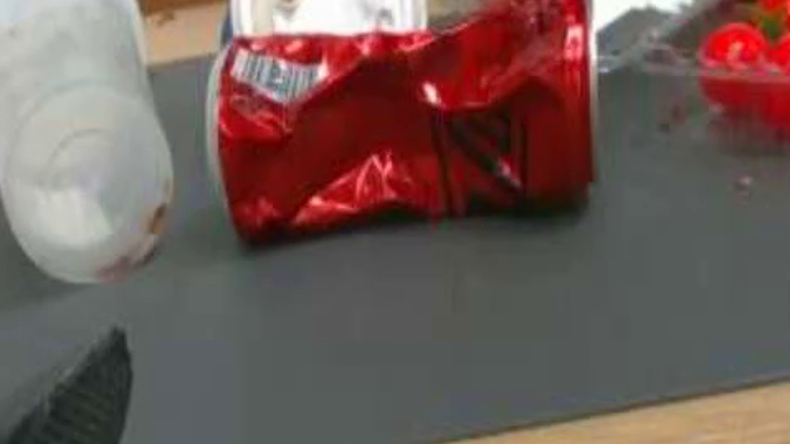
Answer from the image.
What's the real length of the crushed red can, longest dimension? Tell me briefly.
129 millimeters or so.

